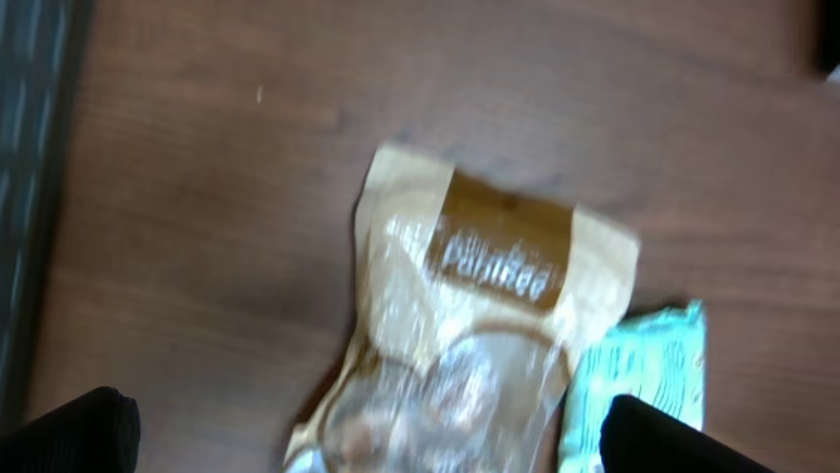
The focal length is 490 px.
<question>If the photo is flipped horizontally, on which side of the brown Pantree pouch at 497,269 would the green packet at 642,363 appear: right or left?</question>
<answer>Left</answer>
<question>From which side should air be blown at the green packet at 642,363 to move it away from the photo's middle, left or right?</question>
<answer>Left</answer>
<question>In the unaltered camera image, is the brown Pantree pouch at 497,269 to the right or left of the gripper?</question>
<answer>Right</answer>
